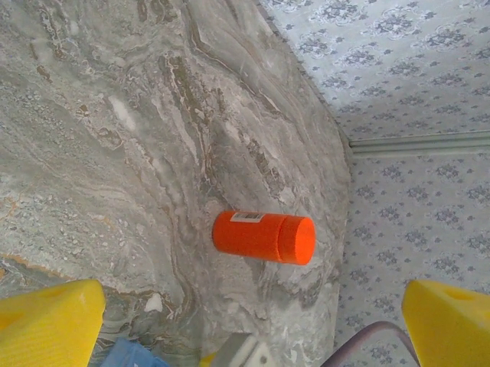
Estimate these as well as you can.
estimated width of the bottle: 5 cm
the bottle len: 12 cm
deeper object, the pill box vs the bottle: The bottle
